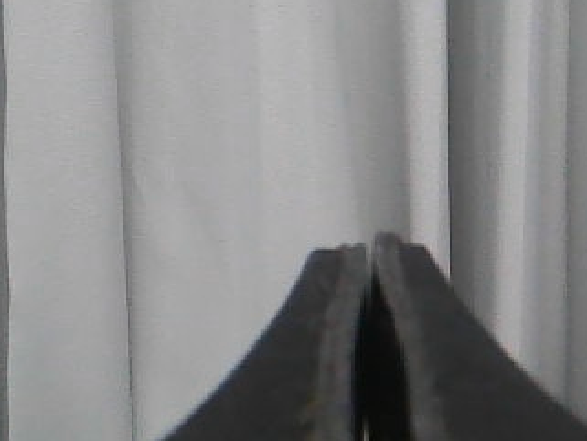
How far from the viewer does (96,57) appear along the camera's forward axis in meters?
0.649

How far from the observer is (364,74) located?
0.675 metres

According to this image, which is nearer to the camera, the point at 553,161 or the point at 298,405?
the point at 298,405

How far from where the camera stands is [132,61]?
67.0cm

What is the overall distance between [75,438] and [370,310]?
612 millimetres

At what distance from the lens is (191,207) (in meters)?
0.688

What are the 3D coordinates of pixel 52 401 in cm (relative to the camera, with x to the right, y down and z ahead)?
(-17.0, 12.6, 68.2)

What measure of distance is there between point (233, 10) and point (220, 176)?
0.125m

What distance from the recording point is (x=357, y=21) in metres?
0.667

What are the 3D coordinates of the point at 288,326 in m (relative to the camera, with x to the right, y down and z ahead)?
(0.000, 0.011, 0.100)

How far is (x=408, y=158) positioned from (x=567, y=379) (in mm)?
233

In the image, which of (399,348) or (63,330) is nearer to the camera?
(399,348)

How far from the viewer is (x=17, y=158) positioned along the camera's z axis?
0.655 metres

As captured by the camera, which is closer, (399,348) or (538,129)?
(399,348)

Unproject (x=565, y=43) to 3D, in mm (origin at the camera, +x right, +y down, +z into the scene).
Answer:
(216, -139, 688)

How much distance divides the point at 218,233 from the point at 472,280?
20.5 centimetres

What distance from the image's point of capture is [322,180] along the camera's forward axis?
0.673 meters

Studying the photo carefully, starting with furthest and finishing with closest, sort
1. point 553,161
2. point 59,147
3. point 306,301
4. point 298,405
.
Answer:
point 553,161 → point 59,147 → point 306,301 → point 298,405

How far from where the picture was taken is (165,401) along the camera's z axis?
0.704 m

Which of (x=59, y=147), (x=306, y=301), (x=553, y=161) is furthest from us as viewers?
(x=553, y=161)

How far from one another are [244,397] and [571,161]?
0.672m

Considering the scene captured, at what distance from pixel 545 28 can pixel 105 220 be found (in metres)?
0.362

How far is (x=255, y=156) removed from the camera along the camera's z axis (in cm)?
67.4
